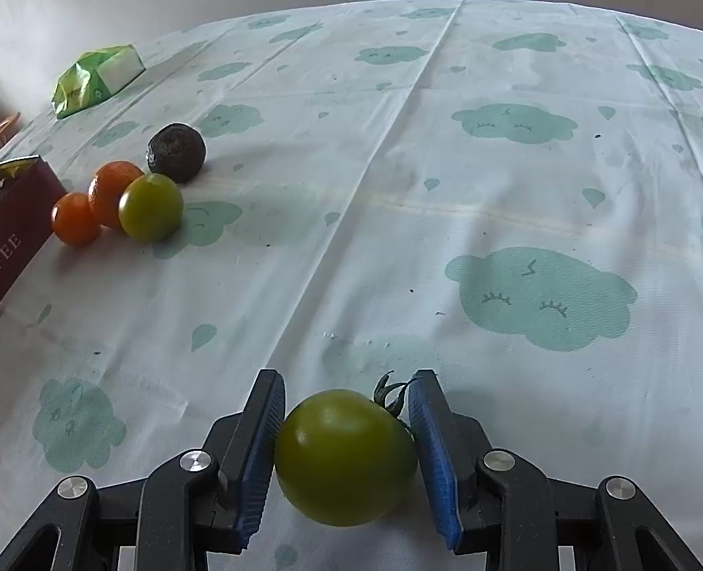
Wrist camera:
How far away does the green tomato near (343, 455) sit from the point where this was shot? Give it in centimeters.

Around 9.5 cm.

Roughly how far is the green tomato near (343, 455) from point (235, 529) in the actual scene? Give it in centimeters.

Around 3.6 cm.

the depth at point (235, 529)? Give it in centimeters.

Around 6.4 cm.

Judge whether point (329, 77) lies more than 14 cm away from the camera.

Yep.

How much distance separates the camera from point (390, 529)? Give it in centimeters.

Around 11.1 cm.

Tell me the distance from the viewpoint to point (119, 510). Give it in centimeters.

Around 6.4 cm.

